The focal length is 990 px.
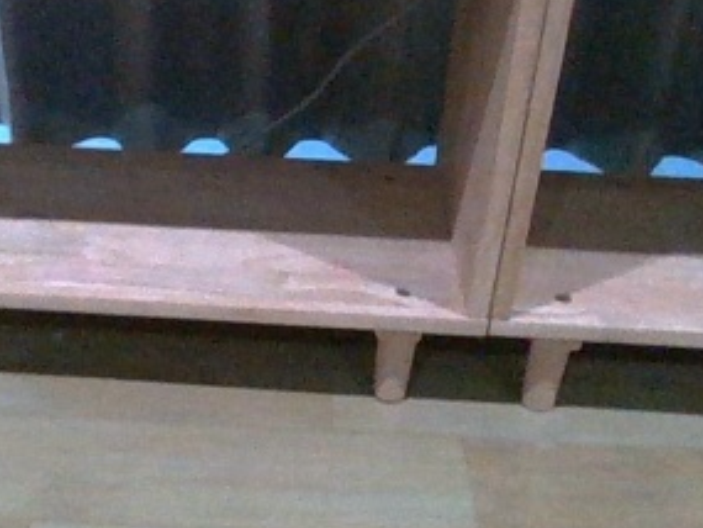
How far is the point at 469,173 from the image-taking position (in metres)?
0.878

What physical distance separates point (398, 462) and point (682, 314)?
0.278 meters

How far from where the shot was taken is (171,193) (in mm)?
985

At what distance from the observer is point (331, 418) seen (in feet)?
2.872

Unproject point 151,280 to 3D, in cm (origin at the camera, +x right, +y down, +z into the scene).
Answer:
(-18.0, 1.4, 87.4)

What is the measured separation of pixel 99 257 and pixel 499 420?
1.281 feet

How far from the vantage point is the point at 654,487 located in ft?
2.796

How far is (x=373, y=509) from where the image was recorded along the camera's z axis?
795 millimetres

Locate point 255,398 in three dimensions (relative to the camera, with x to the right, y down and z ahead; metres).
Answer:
(-0.088, 0.121, 0.887)

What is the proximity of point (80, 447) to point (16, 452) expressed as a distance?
5.4 cm

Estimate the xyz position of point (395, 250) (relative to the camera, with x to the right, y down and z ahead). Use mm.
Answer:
(40, -13, 933)

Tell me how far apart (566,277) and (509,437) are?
6.10 inches

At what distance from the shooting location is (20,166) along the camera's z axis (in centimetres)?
100.6

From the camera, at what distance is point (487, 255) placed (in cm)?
85.6

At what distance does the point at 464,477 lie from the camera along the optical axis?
0.835 metres

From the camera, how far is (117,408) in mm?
864
